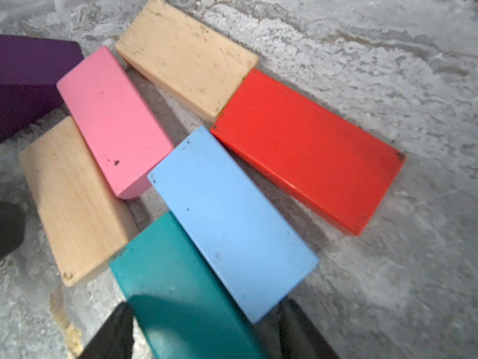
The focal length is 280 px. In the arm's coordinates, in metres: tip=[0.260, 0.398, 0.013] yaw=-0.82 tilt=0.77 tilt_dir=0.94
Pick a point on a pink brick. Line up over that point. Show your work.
Pink brick: pixel (127, 139)
Where the gripper would land: (209, 318)
Error right in the image ≈ -0.032 m
Error up in the image ≈ 0.058 m
Image right, in the arm's axes = (cos(yaw), sin(yaw)) = (cos(-0.82), sin(-0.82)) = (0.682, -0.731)
Image up, in the arm's axes = (-sin(yaw), cos(yaw)) = (0.731, 0.682)
Move = error right * image right + error up * image up = -0.032 * (0.682, -0.731) + 0.058 * (0.731, 0.682) = (0.021, 0.063) m
Goal = tip + move = (0.260, 0.398) + (0.021, 0.063) = (0.281, 0.461) m
Length of the move = sqrt(0.021^2 + 0.063^2) = 0.066 m
Lined up already (within 0.02 m)? 0.066 >= 0.02, so no
